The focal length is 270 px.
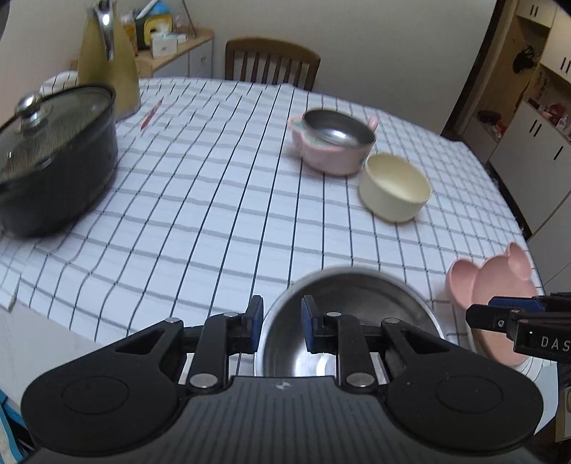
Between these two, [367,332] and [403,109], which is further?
[403,109]

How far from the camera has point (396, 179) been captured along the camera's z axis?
16.79 inches

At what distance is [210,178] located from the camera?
0.389 meters

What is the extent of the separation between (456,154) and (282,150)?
0.527m

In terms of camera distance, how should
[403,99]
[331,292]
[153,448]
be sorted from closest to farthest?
[153,448], [331,292], [403,99]

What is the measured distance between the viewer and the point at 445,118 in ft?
3.946

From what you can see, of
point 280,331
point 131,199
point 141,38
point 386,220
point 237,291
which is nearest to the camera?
point 280,331

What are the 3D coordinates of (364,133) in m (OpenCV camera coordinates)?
(0.147, -0.184, 0.432)

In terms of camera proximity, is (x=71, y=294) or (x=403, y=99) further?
(x=403, y=99)

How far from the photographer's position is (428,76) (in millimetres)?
1031

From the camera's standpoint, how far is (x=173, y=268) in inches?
11.37

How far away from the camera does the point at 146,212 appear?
33.2cm

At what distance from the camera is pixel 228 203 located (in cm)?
36.2

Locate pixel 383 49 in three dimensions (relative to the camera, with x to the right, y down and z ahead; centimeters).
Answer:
(48.5, -90.4, 97.6)

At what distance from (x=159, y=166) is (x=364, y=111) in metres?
0.539

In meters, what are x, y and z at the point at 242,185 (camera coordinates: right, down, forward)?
(-0.058, -0.077, 0.389)

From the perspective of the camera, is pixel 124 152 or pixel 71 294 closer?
pixel 71 294

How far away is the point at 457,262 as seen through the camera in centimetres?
27.9

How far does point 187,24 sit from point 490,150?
289.0 centimetres

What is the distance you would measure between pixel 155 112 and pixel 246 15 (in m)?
0.874

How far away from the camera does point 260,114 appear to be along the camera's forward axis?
1.758 feet

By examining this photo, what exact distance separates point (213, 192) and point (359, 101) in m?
1.188

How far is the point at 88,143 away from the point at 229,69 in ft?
3.723
